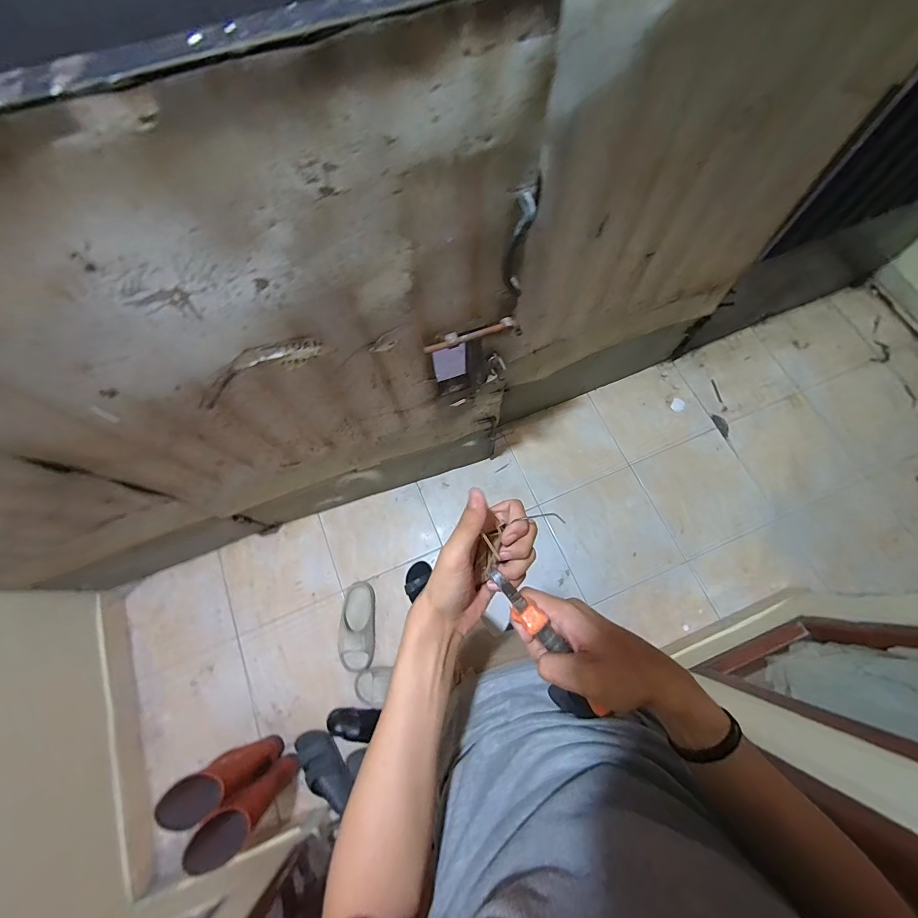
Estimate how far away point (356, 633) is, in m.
1.439
